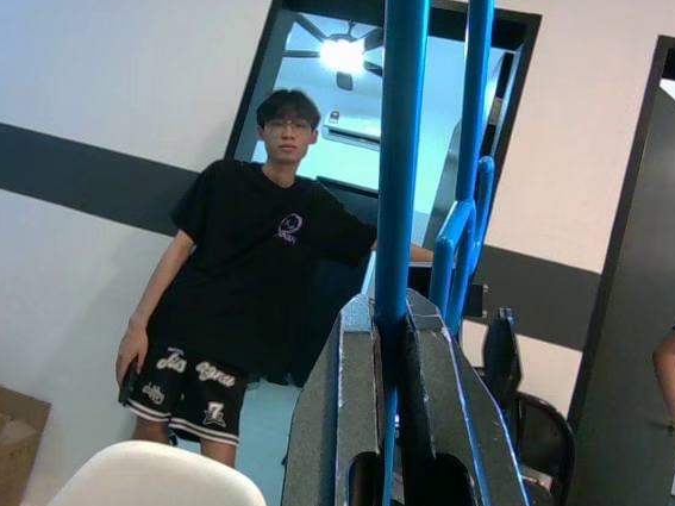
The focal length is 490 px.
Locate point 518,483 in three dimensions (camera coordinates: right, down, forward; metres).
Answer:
(0.023, 0.030, 0.062)

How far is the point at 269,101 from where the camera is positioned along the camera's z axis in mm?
1177

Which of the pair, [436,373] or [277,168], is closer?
[436,373]

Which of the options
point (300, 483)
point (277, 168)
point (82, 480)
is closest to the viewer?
point (300, 483)

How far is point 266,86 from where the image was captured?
147.6 centimetres

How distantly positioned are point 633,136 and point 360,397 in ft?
5.039

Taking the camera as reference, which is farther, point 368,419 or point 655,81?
point 655,81

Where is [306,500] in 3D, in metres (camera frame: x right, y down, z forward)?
(-0.004, 0.032, 0.062)

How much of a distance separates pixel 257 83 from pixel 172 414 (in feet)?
3.145

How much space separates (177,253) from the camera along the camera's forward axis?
1284 mm

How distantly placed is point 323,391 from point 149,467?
665 millimetres

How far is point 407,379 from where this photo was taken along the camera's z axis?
8.0cm

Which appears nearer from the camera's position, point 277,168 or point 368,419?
point 368,419

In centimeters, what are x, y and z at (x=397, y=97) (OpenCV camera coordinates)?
(0.9, -2.4, 7.3)

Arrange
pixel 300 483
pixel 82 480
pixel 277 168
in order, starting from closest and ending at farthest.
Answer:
pixel 300 483
pixel 82 480
pixel 277 168

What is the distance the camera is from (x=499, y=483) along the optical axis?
6.2 centimetres

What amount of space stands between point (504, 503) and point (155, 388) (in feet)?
4.307

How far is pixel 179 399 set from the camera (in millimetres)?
1265

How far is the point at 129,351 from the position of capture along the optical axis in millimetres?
1244

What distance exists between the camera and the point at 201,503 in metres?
0.615

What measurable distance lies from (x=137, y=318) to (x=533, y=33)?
4.473 feet

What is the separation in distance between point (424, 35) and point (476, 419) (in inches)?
2.24

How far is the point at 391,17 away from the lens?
0.071 m
